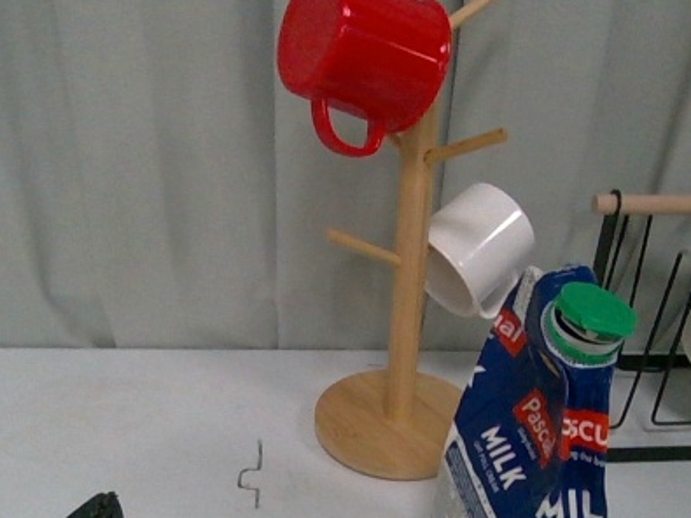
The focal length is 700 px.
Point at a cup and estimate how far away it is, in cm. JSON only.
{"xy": [364, 49], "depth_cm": 34.5}
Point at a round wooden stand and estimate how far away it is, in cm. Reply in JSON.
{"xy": [373, 443], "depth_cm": 50.8}
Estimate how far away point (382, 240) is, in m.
0.55
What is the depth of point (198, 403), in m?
0.57
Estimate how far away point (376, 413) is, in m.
0.54
